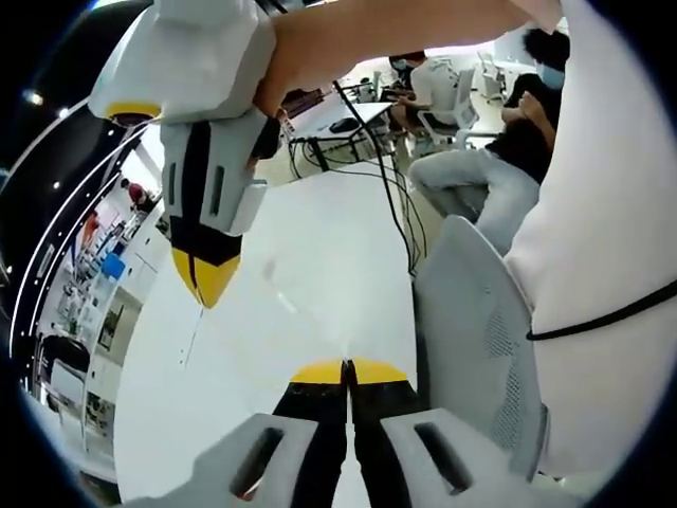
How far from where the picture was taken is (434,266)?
0.322m

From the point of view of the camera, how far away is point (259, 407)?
1.063 feet

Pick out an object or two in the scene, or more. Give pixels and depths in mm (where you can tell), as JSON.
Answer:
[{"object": "faint bag", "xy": [280, 302], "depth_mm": 471}, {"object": "grey mesh chair", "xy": [476, 328]}]

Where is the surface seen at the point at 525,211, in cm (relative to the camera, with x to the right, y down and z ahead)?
(61.3, -14.7, 56.9)

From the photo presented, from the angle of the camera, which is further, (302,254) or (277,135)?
(302,254)

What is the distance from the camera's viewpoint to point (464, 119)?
1.322m

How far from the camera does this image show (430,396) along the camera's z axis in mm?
267

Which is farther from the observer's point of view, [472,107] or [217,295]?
[472,107]

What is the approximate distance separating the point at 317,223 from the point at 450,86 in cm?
143.2

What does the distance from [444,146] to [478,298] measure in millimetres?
1941

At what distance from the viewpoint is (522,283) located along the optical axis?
0.178 meters

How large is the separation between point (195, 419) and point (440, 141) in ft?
7.347

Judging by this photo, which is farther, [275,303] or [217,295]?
[275,303]

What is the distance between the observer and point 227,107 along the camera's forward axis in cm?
6.6

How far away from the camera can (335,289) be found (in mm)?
444

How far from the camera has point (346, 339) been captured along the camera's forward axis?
0.368 metres

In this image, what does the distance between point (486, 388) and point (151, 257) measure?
2.767 metres

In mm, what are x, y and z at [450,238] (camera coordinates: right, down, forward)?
(144, -21, 282)
